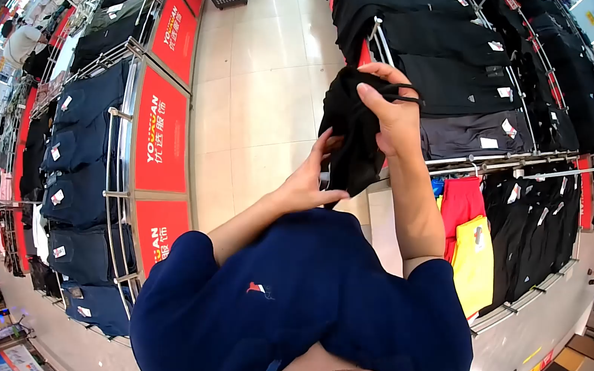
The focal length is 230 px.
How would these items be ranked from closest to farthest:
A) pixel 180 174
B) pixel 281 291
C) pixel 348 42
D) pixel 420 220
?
pixel 281 291
pixel 420 220
pixel 348 42
pixel 180 174

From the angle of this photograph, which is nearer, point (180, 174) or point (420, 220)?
point (420, 220)

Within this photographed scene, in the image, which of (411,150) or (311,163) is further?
(311,163)

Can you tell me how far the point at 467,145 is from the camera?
688 millimetres

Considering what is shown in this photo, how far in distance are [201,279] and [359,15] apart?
1069 millimetres

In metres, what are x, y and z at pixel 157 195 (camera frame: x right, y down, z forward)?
(-0.725, 0.053, 1.040)

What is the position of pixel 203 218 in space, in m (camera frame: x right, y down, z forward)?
(-0.642, 0.230, 1.493)

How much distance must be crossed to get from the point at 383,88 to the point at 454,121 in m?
0.702

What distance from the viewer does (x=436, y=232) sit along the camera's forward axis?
335mm

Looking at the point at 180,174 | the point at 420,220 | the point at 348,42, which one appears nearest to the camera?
the point at 420,220

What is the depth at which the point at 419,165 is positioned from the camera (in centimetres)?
28.7

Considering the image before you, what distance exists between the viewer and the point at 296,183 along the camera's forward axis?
39.1 centimetres

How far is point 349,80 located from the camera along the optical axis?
10.33 inches

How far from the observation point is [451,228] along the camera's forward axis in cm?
62.7

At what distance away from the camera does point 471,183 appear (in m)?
0.576

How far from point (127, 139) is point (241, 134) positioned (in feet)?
2.587

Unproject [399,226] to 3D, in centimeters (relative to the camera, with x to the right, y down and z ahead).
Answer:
(17.7, 7.0, 36.7)

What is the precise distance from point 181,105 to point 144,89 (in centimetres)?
39.2

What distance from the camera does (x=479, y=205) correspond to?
605 mm

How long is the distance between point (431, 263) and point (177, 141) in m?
1.455

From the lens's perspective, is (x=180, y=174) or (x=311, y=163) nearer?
(x=311, y=163)

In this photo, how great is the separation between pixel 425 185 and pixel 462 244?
0.478 metres

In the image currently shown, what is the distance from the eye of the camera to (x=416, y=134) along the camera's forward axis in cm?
26.7
